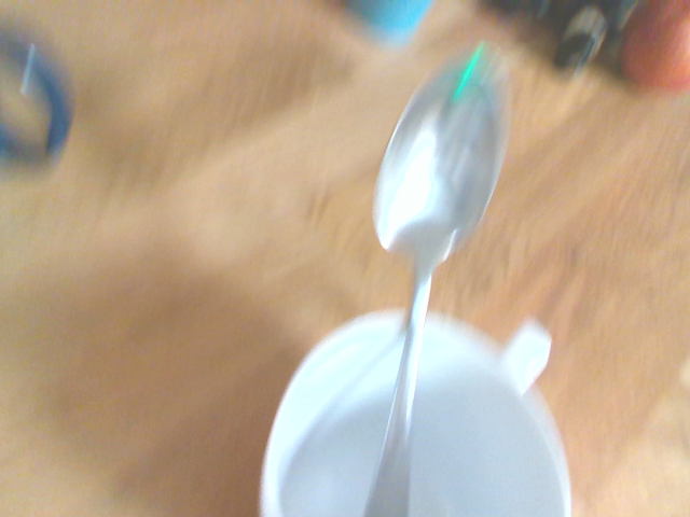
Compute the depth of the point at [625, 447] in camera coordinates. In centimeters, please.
The point at [625, 447] sits about 32.1 cm away.

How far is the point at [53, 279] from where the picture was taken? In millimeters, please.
Roughly 294 mm from the viewpoint.

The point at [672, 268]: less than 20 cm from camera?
No.

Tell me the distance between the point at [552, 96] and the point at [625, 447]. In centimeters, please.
Close to 24.4 cm.

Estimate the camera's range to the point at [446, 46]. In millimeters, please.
About 452 mm.

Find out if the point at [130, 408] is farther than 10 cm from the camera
Yes.

